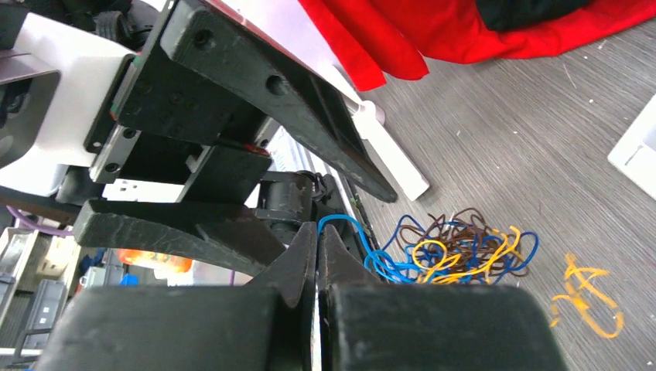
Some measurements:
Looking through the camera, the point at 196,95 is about 146 mm away.
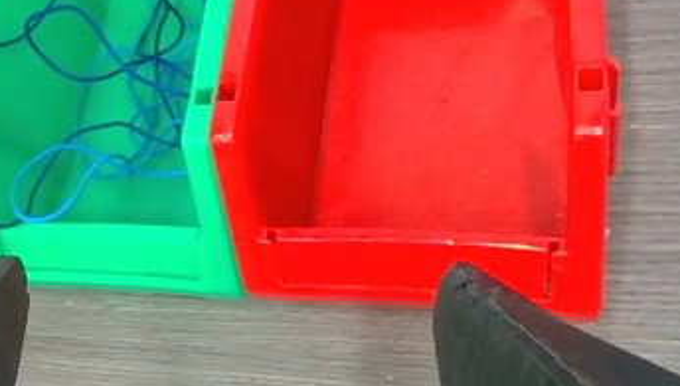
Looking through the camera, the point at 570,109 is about 252 mm away.
